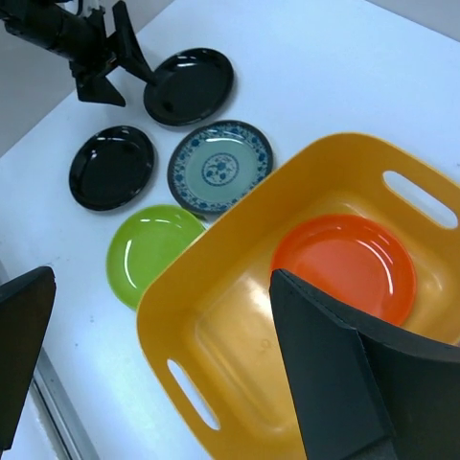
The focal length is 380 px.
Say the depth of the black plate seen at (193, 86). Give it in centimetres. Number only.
60.4
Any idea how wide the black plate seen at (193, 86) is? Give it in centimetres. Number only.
14.9
